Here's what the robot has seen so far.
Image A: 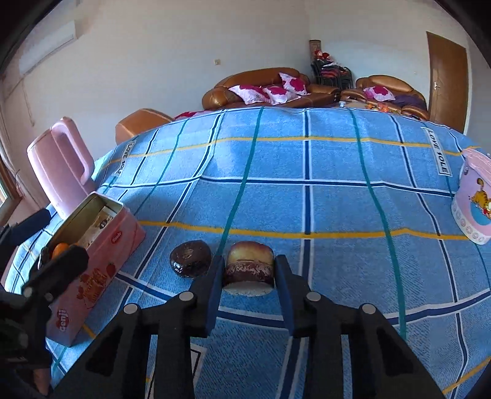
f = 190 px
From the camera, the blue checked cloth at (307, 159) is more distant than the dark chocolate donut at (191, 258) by 3.7 inches.
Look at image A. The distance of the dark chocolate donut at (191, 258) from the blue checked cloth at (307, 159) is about 7.4 inches.
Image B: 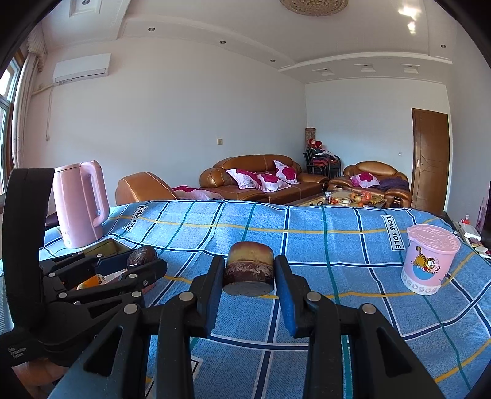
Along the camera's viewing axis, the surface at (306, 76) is 130.2 inches out.
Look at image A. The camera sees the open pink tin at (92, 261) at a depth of 5.5 inches.
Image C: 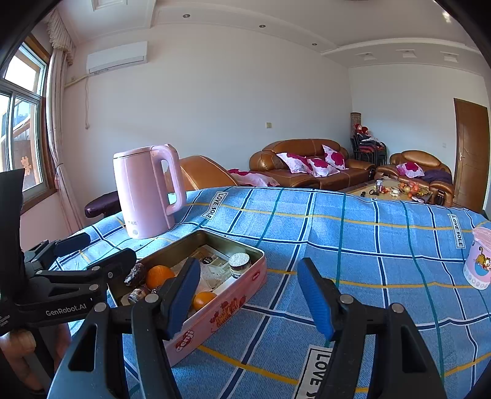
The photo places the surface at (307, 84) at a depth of 108.0 inches.
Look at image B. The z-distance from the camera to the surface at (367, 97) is 113.5 inches.
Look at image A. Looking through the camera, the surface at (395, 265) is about 4.5 inches away.
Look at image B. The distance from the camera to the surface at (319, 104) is 147.0 inches.
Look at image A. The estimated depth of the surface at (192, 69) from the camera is 72.4 inches.
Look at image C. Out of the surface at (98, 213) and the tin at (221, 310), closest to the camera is the tin at (221, 310).
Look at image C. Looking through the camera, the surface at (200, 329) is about 6.6 inches away.
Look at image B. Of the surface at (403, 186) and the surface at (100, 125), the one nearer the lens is the surface at (100, 125).
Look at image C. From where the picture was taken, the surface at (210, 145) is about 91.0 inches away.
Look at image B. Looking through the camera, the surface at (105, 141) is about 65.1 inches away.
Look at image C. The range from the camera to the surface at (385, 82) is 98.3 inches.
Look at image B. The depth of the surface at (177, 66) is 77.2 inches.
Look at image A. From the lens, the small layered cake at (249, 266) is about 4.1 inches away.
